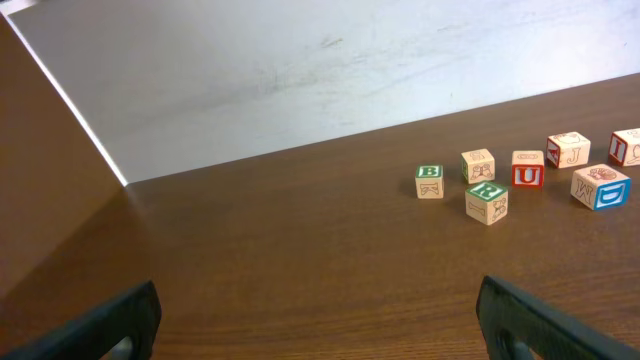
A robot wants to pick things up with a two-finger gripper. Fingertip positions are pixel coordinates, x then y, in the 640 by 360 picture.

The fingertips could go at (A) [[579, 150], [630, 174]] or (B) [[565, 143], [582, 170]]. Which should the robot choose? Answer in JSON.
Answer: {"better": "B", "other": "finger_hits_object"}

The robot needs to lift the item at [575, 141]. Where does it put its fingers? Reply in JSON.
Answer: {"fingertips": [[542, 161], [590, 152]]}

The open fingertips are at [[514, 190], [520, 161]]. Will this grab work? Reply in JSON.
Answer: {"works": true}

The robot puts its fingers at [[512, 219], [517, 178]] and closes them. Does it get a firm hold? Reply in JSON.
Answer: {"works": false, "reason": "finger_hits_object"}

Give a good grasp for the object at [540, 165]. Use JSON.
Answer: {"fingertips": [[501, 174], [553, 176]]}

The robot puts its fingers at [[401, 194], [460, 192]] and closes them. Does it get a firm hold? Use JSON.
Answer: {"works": true}

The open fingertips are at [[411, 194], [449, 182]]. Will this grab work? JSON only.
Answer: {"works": true}

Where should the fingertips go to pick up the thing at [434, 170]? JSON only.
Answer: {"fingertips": [[409, 188], [453, 187]]}

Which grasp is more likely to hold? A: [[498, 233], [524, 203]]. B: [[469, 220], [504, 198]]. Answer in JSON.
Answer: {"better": "B", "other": "slips"}

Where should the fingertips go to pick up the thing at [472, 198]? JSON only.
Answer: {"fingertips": [[463, 194], [517, 226]]}

